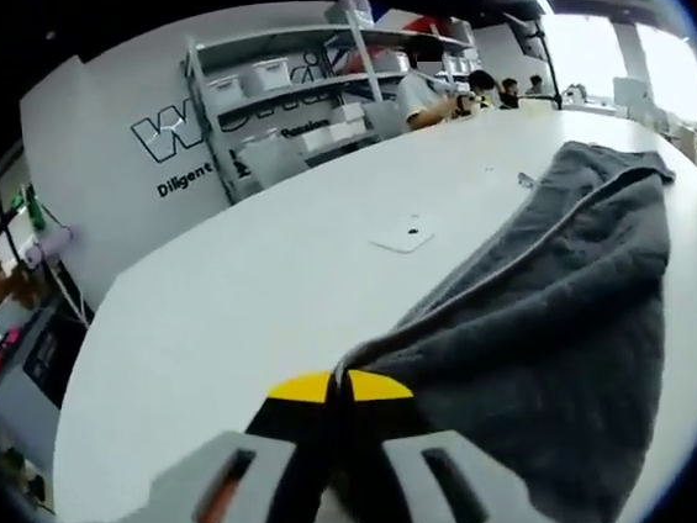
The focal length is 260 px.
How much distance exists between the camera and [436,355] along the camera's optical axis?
0.346 feet

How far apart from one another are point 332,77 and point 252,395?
125.11 inches

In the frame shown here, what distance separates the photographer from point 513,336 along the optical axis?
98 millimetres

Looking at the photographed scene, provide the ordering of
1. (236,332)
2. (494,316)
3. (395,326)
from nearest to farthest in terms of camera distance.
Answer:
(494,316)
(395,326)
(236,332)

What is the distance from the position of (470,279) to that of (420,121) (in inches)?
56.29

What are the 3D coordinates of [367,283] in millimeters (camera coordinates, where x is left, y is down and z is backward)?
(-15, 18, -218)

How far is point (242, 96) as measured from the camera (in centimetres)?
153.4

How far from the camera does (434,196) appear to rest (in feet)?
1.085

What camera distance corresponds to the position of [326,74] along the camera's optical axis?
2.420 meters

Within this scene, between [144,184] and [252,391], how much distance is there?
232.4cm

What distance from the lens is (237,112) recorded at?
6.464 feet

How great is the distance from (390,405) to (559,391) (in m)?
0.075

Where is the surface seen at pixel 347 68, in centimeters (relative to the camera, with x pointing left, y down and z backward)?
(2.8, -229.8, -250.2)

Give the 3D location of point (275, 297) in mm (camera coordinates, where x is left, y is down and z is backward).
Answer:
(69, 34, -238)

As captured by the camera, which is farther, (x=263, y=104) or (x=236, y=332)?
(x=263, y=104)

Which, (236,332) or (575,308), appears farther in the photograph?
(236,332)

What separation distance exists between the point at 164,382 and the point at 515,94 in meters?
4.326

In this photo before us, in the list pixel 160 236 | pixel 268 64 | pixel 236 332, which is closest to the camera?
pixel 236 332

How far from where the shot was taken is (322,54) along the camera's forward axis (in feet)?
7.565

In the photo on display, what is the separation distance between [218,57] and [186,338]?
2.319 metres

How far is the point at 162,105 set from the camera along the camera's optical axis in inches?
59.74

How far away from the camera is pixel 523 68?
358.1 centimetres

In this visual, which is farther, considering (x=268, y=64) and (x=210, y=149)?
(x=210, y=149)
